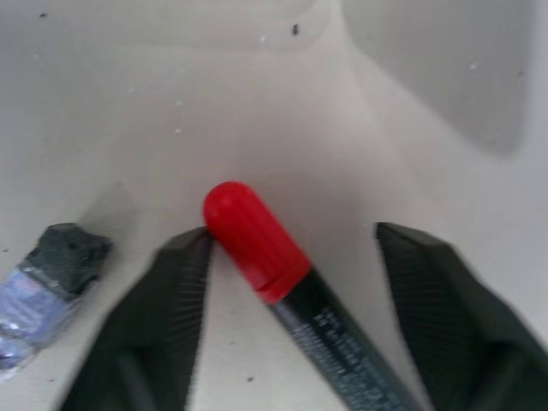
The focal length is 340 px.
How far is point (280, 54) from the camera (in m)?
0.11
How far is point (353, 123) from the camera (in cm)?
11.4
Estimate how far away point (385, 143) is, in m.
0.12
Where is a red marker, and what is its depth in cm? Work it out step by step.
Pixel: (291, 282)
Opposite edges: (283, 324), (328, 289)
Size in pixels = √((328 - 283)² + (324 - 289)²) = 57 px
Physical size ≈ 1.7 cm
Distance from the camera = focal length · physical size / size in pixels = 340 · 1.7 / 57 = 10.1 cm
